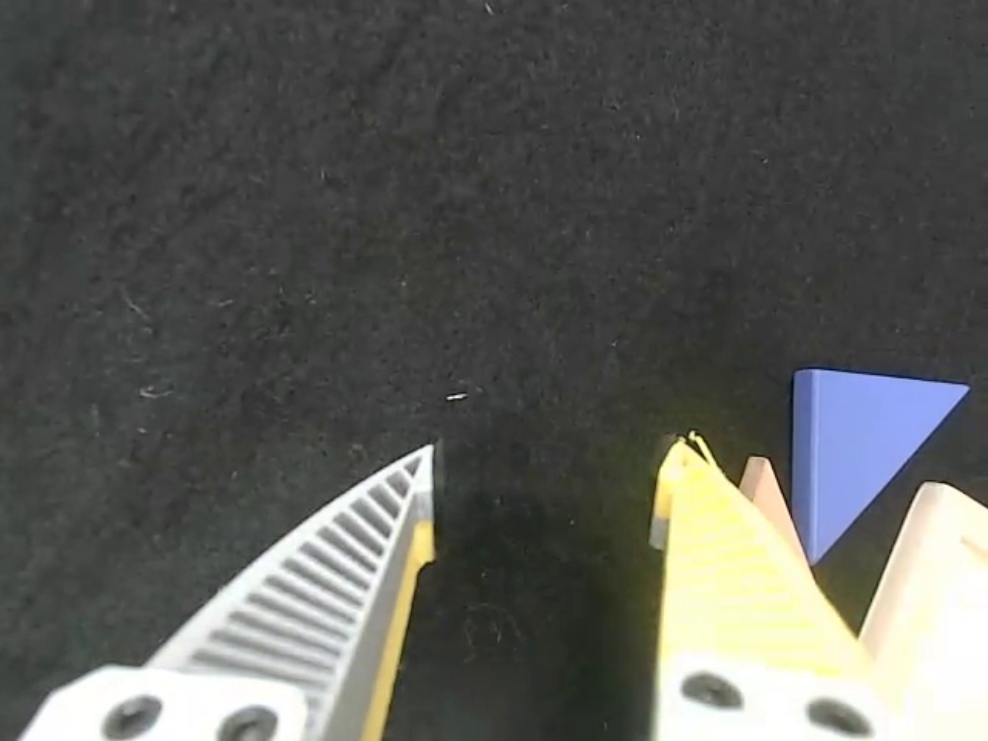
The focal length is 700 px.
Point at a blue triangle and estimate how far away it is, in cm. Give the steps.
Pixel: (857, 440)
Endpoints: (792, 390), (893, 478)
Span in pixels = √((893 − 792)² + (478 − 390)²) = 134 px
Real span ≈ 3.2 cm
Depth = focal length × real span / span in pixels = 700 × 3.2 / 134 = 16.7 cm
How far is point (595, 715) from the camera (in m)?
0.159
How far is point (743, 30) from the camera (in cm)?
18.3
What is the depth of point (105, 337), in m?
0.143
